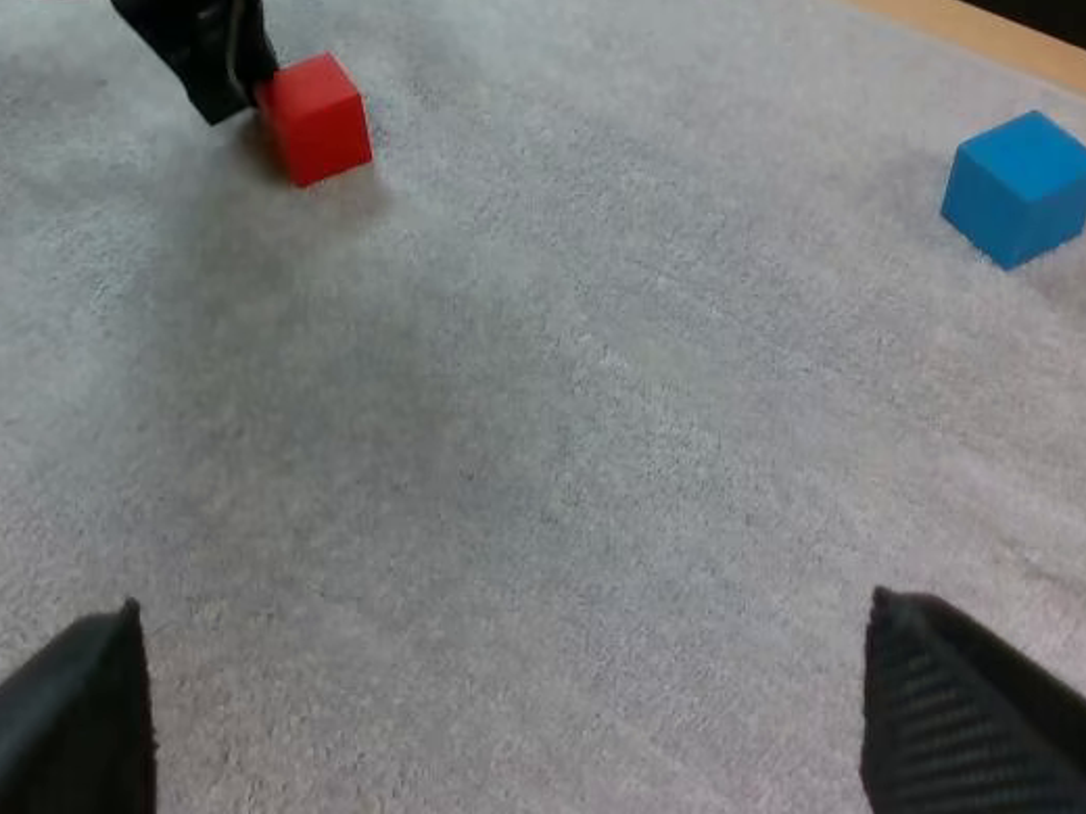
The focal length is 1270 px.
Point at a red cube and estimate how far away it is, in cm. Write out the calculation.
Location: (316, 117)
Edge pixels: (297, 63), (333, 174)
Span in the image = √((333 − 297)² + (174 − 63)²) = 117 px
Physical span ≈ 5.4 cm
Depth = focal length × physical span ÷ span in the image = 1270 × 5.4 ÷ 117 = 58.6 cm
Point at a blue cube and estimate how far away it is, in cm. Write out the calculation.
Location: (1018, 190)
Edge pixels: (990, 129), (1050, 249)
Span in the image = √((1050 − 990)² + (249 − 129)²) = 134 px
Physical span ≈ 5.4 cm
Depth = focal length × physical span ÷ span in the image = 1270 × 5.4 ÷ 134 = 51.2 cm
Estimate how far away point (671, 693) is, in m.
0.427
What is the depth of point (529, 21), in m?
0.662
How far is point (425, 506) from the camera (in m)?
0.486
